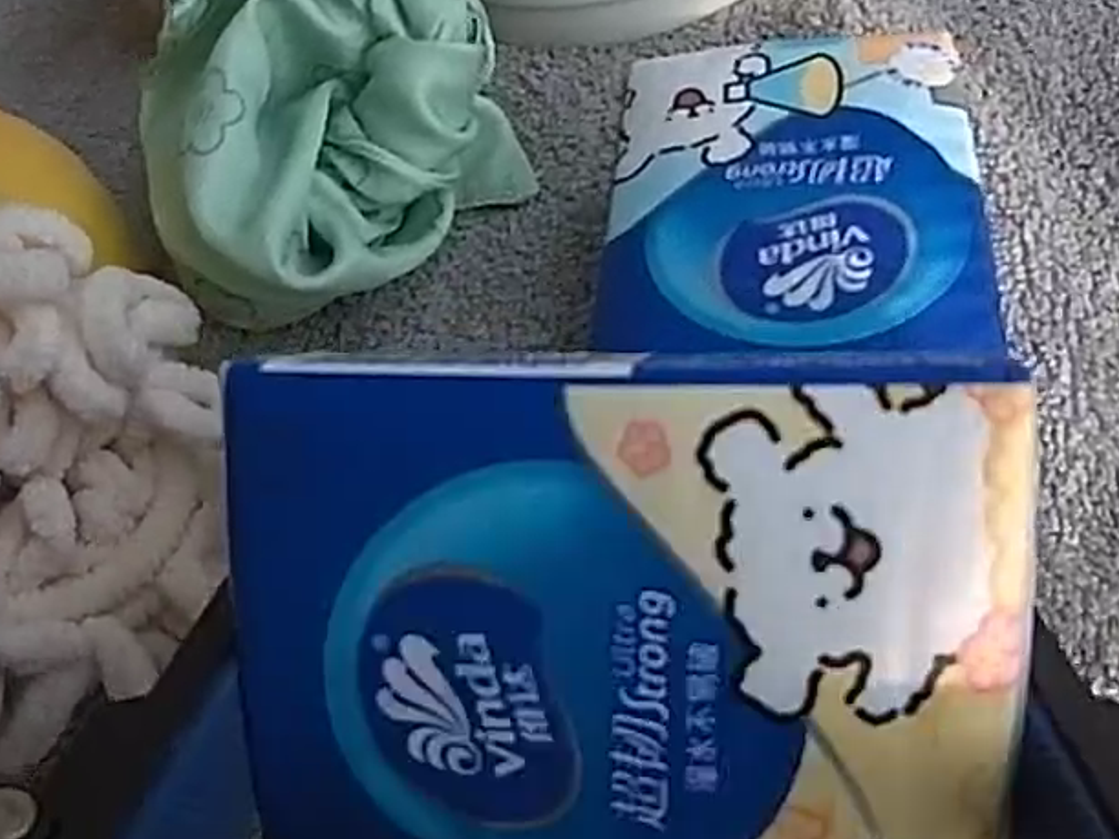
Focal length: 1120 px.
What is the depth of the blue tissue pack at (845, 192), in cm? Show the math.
Real size ≈ 5.0 cm
Edge pixels: (613, 192), (980, 192)
Apparent size = 980 - 613 = 367 px
Depth = focal length * real size / apparent size = 1120 * 5.0 / 367 = 15.3 cm
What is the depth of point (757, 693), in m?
0.09
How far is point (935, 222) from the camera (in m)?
0.14
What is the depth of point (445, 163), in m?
0.17
